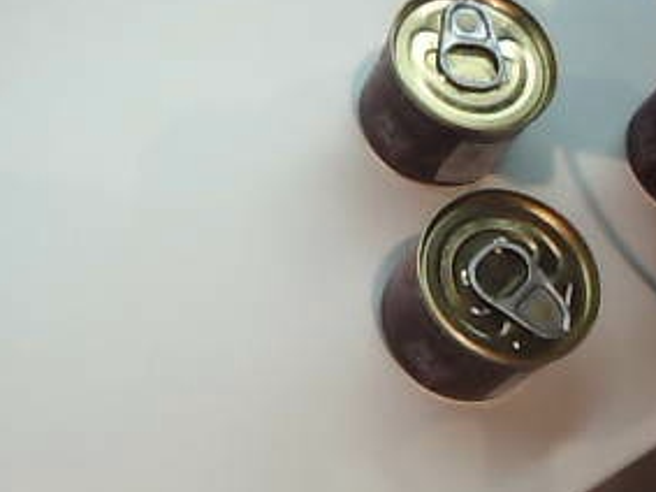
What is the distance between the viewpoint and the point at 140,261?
0.312 m

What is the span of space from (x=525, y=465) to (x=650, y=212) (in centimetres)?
10.5

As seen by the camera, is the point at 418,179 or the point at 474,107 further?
the point at 418,179

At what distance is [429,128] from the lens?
322 mm

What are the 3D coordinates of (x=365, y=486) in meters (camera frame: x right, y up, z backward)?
(0.011, -0.069, -0.301)

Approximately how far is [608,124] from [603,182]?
2.4 cm

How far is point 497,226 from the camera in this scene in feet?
1.001

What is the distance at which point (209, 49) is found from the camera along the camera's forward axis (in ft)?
1.148

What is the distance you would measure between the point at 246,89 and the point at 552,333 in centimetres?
12.8

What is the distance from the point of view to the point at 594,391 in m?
0.333

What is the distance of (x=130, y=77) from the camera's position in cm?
33.7

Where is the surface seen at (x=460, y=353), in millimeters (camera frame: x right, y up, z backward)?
(36, -30, -291)

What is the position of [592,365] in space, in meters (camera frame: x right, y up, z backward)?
(0.083, -0.038, -0.336)

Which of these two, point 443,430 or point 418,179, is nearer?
point 443,430

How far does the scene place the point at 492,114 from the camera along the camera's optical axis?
32.2 cm

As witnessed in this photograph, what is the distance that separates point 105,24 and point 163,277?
0.091 meters

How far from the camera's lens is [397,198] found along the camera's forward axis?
1.129 ft

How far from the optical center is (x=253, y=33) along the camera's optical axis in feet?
1.171

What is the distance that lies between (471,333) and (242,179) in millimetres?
91

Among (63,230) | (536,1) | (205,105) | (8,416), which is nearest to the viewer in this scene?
(8,416)

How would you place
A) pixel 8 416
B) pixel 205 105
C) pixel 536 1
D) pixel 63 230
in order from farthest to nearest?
pixel 536 1
pixel 205 105
pixel 63 230
pixel 8 416

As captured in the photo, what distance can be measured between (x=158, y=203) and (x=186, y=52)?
5.7cm

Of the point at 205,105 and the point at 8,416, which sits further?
the point at 205,105
